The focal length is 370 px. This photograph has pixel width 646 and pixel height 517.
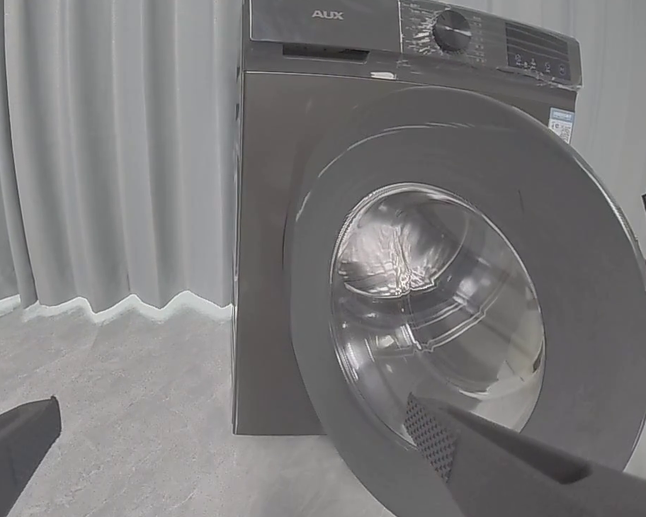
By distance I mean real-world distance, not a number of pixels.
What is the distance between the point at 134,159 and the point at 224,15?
475mm

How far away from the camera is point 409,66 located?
1.636 feet

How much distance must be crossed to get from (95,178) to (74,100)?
233 millimetres

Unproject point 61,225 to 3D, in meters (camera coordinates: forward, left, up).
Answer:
(0.945, 0.795, 0.089)

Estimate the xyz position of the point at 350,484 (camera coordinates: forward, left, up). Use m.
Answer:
(0.705, -0.075, -0.455)

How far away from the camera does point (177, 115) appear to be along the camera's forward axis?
0.92 metres

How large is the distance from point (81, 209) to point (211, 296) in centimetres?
49.1

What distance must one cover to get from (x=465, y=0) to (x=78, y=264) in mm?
1493

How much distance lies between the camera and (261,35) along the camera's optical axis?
42.7 cm

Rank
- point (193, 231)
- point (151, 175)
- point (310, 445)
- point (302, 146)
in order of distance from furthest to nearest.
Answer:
1. point (193, 231)
2. point (151, 175)
3. point (310, 445)
4. point (302, 146)

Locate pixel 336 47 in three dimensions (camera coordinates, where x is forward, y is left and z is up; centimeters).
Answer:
(45.8, -3.0, 28.2)

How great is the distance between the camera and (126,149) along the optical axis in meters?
0.91

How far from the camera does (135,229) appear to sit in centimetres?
101.2

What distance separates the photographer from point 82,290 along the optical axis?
103.1 cm

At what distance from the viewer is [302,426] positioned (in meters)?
0.77

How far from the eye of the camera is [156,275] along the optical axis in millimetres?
1061

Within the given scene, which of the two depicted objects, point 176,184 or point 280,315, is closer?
point 280,315

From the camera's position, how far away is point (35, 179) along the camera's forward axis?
32.75 inches

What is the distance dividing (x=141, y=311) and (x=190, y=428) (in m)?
0.51

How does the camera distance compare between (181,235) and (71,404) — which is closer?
(71,404)

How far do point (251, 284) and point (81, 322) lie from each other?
77.0 cm

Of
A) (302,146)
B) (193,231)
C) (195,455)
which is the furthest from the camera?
(193,231)
